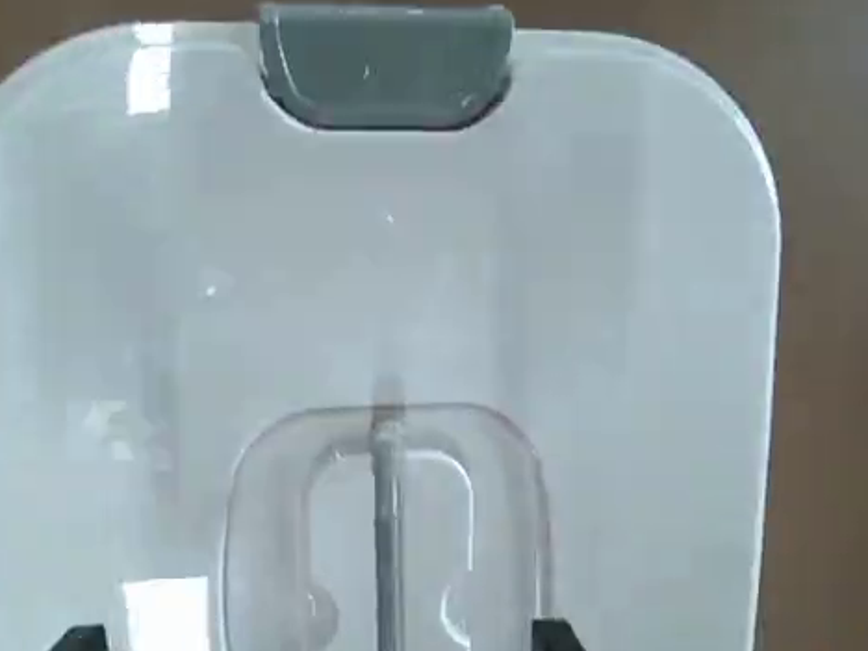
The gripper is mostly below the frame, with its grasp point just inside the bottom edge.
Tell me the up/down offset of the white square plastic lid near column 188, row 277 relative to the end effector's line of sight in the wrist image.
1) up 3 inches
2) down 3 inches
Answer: 1) up 3 inches
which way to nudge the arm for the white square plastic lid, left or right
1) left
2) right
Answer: 1) left
